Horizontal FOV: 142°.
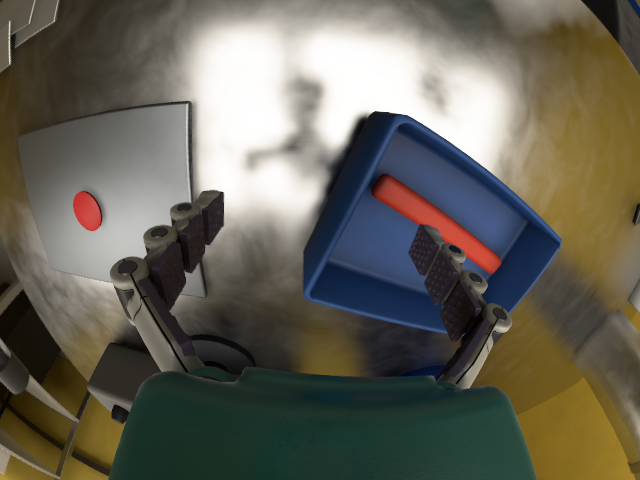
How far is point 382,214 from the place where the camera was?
0.213m

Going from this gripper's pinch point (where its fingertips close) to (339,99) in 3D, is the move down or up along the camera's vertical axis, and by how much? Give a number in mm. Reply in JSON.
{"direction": "up", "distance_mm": 93}

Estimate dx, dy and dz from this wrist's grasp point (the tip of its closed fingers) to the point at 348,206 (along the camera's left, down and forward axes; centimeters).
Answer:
(-1.5, -1.0, 0.0)

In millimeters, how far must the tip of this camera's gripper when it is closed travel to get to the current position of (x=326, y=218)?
39

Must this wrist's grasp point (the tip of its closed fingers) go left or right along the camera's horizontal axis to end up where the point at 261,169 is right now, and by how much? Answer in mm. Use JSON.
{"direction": "left", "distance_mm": 47}

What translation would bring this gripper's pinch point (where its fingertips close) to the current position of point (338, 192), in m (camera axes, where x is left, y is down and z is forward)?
(-0.012, -0.024, 0.031)

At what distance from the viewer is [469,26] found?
0.135 metres

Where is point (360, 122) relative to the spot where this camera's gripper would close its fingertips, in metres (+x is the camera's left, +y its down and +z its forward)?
(-0.029, -0.079, 0.029)

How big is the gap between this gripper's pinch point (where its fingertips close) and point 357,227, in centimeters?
7.5

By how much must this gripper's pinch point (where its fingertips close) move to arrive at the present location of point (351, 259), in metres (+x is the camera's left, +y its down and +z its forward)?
(-0.027, 0.027, 0.084)

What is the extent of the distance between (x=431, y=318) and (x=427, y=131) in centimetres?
17.3

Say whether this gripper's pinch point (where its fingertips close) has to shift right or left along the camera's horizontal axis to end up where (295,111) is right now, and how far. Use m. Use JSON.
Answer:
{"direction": "left", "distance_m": 0.019}

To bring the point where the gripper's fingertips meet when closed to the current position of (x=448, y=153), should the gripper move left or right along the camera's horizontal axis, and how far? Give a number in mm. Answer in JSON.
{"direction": "right", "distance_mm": 84}

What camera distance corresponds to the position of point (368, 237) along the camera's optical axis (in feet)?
0.732

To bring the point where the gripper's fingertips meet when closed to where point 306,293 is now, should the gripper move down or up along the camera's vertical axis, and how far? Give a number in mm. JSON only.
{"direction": "down", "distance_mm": 47}

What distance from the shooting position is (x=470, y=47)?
14.5 cm

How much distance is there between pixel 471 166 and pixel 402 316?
0.134 meters

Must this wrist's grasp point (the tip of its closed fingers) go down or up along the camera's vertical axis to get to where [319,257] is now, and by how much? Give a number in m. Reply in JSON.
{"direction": "down", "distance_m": 0.021}

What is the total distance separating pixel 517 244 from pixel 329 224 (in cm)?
22.3

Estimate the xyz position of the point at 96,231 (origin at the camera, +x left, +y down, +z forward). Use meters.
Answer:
(0.234, -0.009, 0.199)
